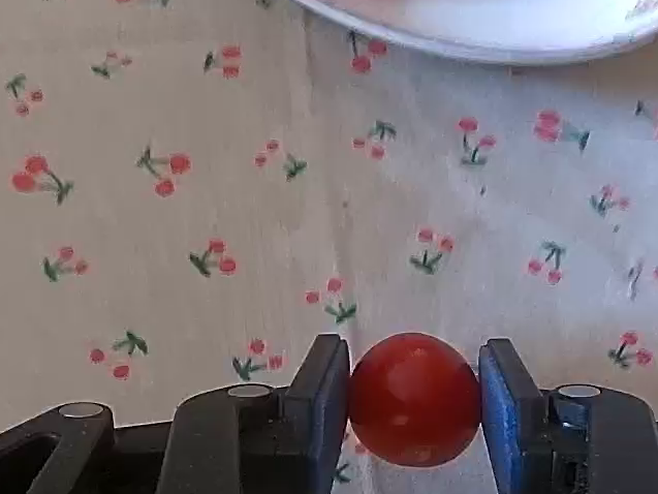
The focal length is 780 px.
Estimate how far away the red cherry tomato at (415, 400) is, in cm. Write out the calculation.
Actual span: about 2.5 cm
Endpoints: (415, 333), (415, 467)
Apparent span = 467 - 333 = 134 px
Distance = focal length * actual span / apparent span = 780 * 2.5 / 134 = 14.6 cm
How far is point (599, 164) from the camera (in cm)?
24.0
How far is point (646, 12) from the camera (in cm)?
24.6
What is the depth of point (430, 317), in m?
0.204
